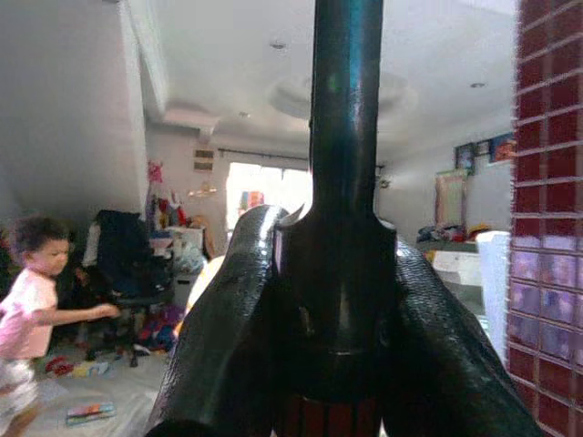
From the viewpoint, point (x=490, y=299) is farther than point (x=386, y=320) by approximately 845 mm.
Going straight from point (x=536, y=224) to point (x=386, y=320) covers 589 mm.
In this image, the depth of point (x=371, y=100) is roughly 62 mm.
Point (x=252, y=254) lies at roughly 69 mm from the camera.
